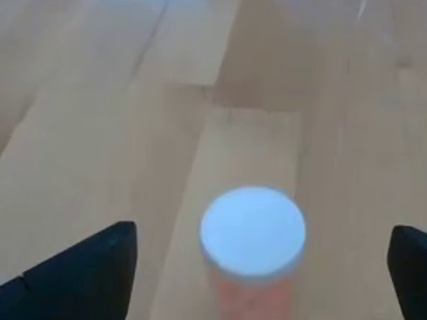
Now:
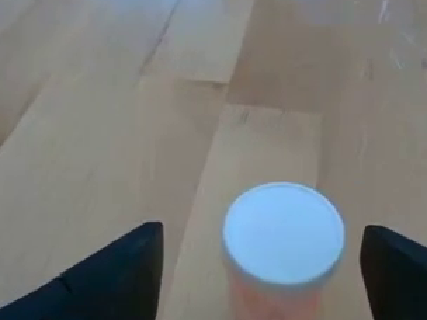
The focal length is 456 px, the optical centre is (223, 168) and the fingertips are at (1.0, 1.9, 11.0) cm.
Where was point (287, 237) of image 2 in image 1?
[256, 234]
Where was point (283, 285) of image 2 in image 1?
[252, 276]
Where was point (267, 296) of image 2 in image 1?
[242, 287]
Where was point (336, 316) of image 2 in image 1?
[310, 302]
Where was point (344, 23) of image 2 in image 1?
[324, 24]
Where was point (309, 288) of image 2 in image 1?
[275, 278]
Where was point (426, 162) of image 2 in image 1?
[396, 157]
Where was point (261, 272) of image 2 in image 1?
[234, 266]
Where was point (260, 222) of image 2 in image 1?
[234, 220]
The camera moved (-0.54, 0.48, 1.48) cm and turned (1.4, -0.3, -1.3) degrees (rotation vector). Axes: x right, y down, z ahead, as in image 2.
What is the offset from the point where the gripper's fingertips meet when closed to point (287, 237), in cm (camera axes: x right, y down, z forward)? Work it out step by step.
Match in image 1: (256, 234)
Lens distortion: small
Corrected for the turn = (256, 234) rotated by (-1.4, 0.3, 1.3) degrees = (257, 246)
Parallax in x = 257 - 287 = -30 px
Pixels from centre = 257 - 223 = 34 px
Depth = (focal length * move right - pixels from centre * move ahead) / parallax = (456 * (-0.54) - 34 * 1.48) / (-30) = (-246.24 - 50.32) / (-30) = -296.56 / (-30) = 9.9 cm
Right of the camera = (x - centre x) * depth / focal length = (287 - 223) * 9.9 / 456 = 1.4 cm
Down from the camera = (y - centre y) * depth / focal length = (237 - 168) * 9.9 / 456 = 1.5 cm
From the fingertips = (right, down, depth) - fingertips = (1.4, 1.5, 9.9) - (1.0, 1.9, 11.0) = (0.4, -0.4, -1.1) cm
Would the fingertips close on that exact spot? yes
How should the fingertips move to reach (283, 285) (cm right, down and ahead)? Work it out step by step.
Match in image 1: (252, 276)
Lens distortion: small
Corrected for the turn = (252, 276) rotated by (-1.4, 0.3, 1.3) degrees = (252, 289)
Parallax in x = 252 - 283 = -31 px
Pixels from centre = 252 - 223 = 29 px
Depth = (focal length * move right - pixels from centre * move ahead) / parallax = (456 * (-0.54) - 29 * 1.48) / (-31) = (-246.24 - 42.92) / (-31) = -289.16 / (-31) = 9.3 cm
Right of the camera = (x - centre x) * depth / focal length = (283 - 223) * 9.3 / 456 = 1.2 cm
Down from the camera = (y - centre y) * depth / focal length = (285 - 168) * 9.3 / 456 = 2.4 cm
From the fingertips = (right, down, depth) - fingertips = (1.2, 2.4, 9.3) - (1.0, 1.9, 11.0) = (0.2, 0.5, -1.7) cm
Would the fingertips close on that exact spot? yes
